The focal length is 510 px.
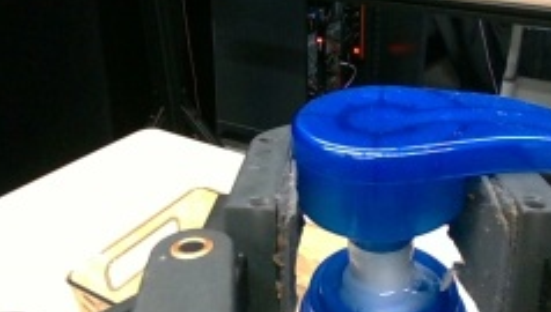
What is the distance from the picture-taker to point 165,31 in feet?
5.130

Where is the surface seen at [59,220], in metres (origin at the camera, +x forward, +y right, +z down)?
(0.618, -0.248, 0.074)

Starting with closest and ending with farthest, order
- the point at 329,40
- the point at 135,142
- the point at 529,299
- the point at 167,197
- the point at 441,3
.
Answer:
the point at 529,299, the point at 167,197, the point at 135,142, the point at 441,3, the point at 329,40

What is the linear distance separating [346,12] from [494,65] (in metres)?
0.652

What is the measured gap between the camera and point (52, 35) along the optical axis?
1455 millimetres

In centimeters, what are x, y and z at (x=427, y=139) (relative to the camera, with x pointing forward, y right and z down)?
(8.0, 2.5, -0.3)

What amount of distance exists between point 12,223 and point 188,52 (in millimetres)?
1240

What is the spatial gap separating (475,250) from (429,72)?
224.6cm

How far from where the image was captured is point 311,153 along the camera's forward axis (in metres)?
0.085

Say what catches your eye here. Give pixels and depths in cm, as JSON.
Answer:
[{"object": "blue pump", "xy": [422, 146], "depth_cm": 7.8}]

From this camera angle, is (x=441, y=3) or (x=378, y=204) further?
(x=441, y=3)

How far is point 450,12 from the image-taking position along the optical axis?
1069mm

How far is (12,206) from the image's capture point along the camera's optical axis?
65.1 centimetres

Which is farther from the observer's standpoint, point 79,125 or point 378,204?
point 79,125

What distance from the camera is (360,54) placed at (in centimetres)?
217.2

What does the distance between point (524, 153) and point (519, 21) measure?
107.2 cm

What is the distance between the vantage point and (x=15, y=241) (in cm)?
58.7

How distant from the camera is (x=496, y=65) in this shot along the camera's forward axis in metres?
1.932
